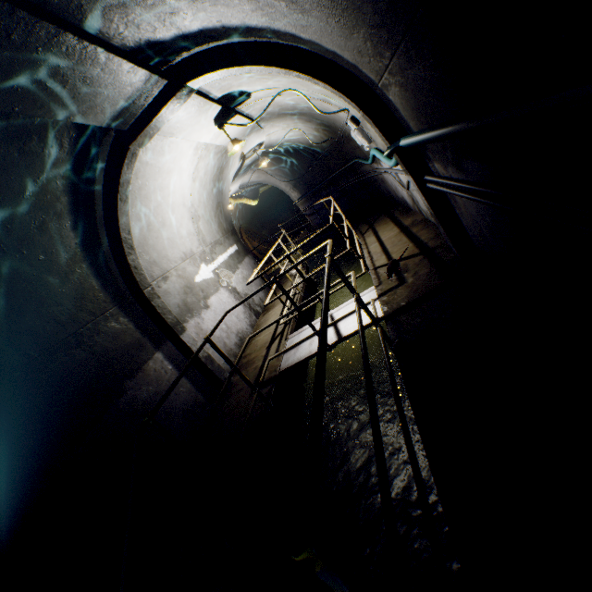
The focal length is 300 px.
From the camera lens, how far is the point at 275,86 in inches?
197

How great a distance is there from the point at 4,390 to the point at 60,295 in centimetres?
117

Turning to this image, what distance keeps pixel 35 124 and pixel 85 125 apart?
573mm

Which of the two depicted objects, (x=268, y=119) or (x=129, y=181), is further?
(x=268, y=119)

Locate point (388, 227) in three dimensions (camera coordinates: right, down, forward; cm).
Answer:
(220, -165, 707)

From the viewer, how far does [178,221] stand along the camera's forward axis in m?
6.27

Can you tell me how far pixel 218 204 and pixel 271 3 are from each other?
6.48 metres

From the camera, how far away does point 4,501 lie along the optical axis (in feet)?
8.25

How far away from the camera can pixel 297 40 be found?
2.94 m

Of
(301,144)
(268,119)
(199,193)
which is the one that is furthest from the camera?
(301,144)

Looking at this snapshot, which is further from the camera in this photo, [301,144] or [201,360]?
[301,144]

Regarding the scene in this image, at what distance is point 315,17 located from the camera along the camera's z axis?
7.58 ft

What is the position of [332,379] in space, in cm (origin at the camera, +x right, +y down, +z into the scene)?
(65, 149, 529)

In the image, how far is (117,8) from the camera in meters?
2.25

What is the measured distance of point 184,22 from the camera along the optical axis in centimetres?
265

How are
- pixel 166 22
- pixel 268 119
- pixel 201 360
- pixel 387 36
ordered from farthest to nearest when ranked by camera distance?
1. pixel 268 119
2. pixel 201 360
3. pixel 166 22
4. pixel 387 36

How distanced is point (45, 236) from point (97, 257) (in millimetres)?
791

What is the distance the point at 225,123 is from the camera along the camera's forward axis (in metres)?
5.49

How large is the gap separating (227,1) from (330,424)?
4846 mm

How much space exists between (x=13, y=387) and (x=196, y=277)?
12.5 ft

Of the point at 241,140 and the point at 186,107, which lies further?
the point at 241,140

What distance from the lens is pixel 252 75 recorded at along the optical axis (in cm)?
432

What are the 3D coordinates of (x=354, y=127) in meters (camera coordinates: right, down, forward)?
(1.09, -3.13, 5.49)
